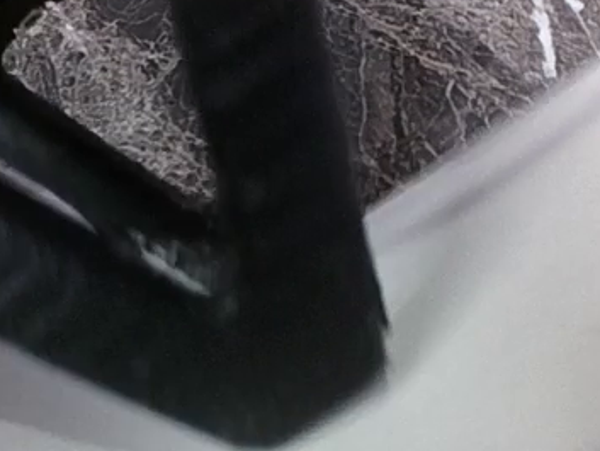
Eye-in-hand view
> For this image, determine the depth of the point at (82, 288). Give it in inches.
1.5 in
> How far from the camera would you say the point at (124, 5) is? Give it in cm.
19.4 cm
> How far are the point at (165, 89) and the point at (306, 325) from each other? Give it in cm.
14.6 cm
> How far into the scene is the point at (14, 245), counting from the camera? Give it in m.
0.036 m
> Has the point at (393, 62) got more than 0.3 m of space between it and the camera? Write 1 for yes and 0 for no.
0
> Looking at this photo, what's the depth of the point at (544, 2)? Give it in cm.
18.7 cm
